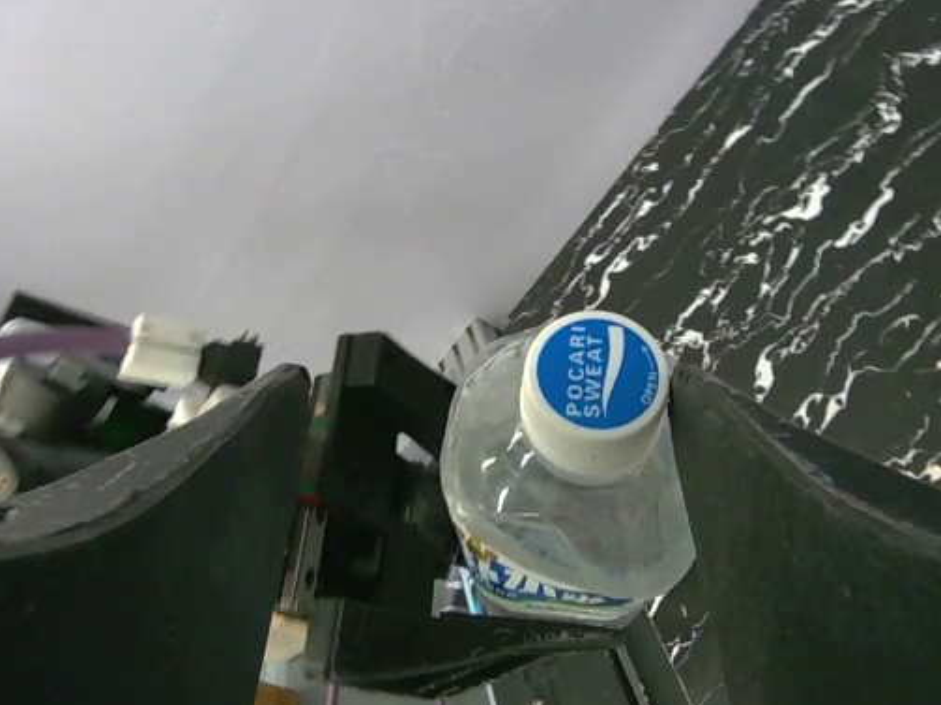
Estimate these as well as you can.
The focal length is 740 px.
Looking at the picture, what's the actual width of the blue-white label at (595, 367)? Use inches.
around 0.9 in
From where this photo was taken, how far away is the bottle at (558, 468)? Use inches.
around 6.1 in
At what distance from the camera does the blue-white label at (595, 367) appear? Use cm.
around 14.5 cm
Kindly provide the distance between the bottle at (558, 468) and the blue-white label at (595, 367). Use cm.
around 2.6 cm
